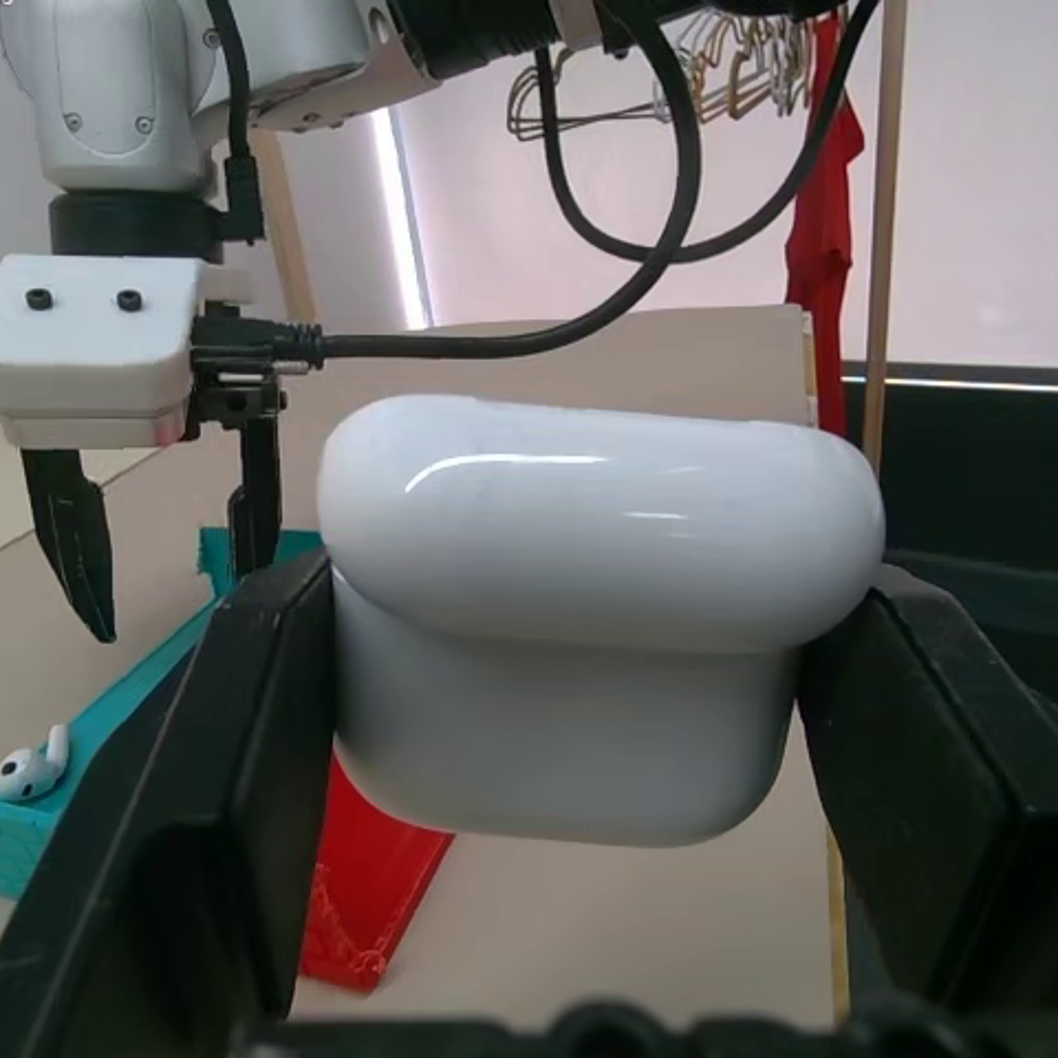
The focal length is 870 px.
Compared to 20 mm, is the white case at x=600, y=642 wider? yes
